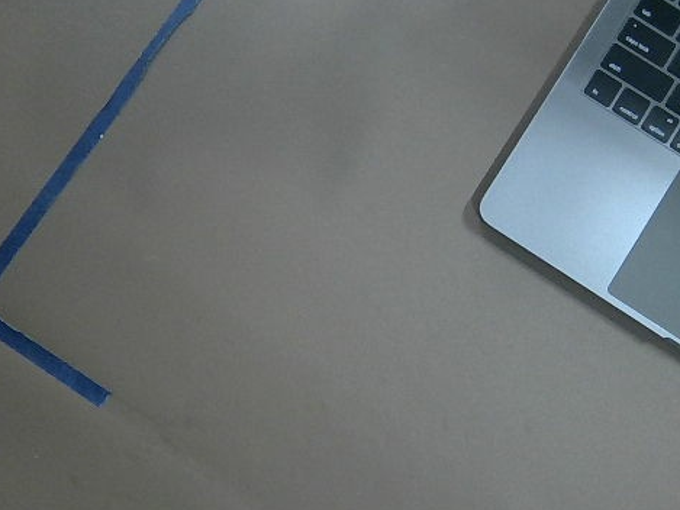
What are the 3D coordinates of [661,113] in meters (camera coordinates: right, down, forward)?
(0.184, -0.081, 0.379)

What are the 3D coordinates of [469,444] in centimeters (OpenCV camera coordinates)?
(7.1, 10.3, 36.9)

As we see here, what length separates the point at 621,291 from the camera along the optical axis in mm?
373

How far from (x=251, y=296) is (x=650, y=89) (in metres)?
0.26

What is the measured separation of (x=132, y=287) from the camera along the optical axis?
37.4 centimetres

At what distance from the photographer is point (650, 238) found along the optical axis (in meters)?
0.38

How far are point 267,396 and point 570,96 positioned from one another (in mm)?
240

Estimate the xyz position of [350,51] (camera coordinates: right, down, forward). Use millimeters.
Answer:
(6, -117, 385)

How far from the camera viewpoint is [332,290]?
375mm

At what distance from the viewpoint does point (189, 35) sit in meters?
0.38

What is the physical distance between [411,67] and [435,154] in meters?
0.05

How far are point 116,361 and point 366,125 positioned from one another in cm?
19.0

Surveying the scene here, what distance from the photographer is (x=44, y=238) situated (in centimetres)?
37.5

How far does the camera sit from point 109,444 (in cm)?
36.8

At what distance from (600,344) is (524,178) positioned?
10.2 cm

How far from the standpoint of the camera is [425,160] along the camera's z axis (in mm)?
381

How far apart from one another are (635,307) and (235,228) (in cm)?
22.7

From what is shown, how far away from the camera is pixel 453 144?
0.38m
